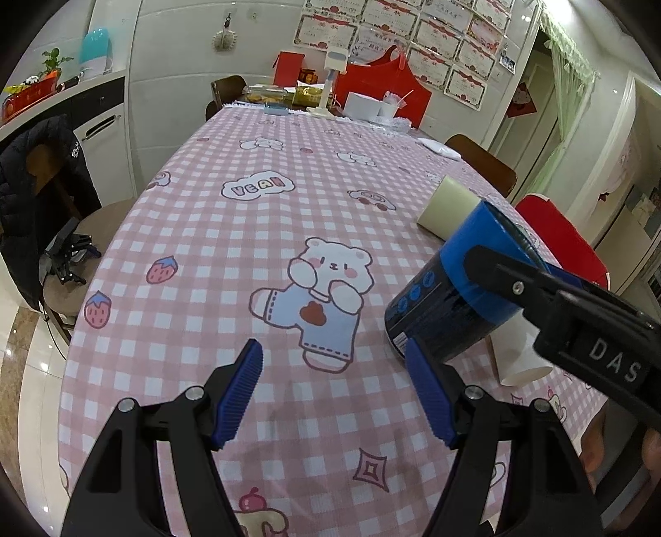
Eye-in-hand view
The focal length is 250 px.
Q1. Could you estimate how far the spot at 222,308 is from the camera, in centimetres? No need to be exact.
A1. 17 centimetres

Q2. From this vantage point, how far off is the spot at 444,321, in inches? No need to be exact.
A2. 5 inches

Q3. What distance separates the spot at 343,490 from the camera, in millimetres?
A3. 109 millimetres

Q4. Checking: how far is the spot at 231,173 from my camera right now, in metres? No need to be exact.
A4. 0.30 metres

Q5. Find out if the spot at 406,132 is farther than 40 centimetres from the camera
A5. Yes

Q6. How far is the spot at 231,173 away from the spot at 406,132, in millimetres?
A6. 686 millimetres

